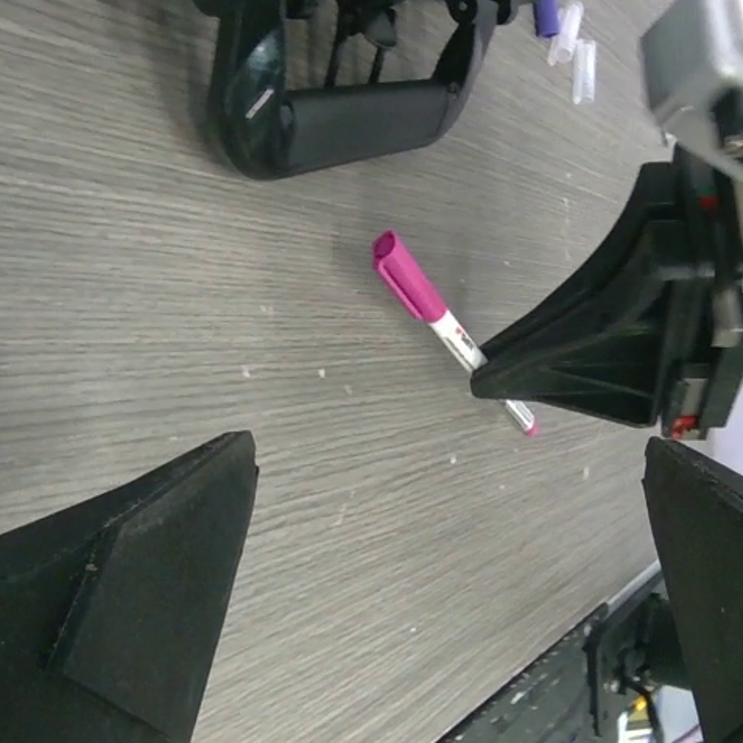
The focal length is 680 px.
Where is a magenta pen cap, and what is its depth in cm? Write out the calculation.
Pixel: (397, 268)
Opposite edges: (377, 239), (434, 321)
Size in the image = √((434 − 377)² + (321 − 239)²) = 100 px
Actual size ≈ 3.9 cm
Depth = focal length × actual size ÷ size in the image = 680 × 3.9 ÷ 100 = 26.5 cm
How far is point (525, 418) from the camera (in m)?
0.368
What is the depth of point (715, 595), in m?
0.108
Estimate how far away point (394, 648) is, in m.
0.284
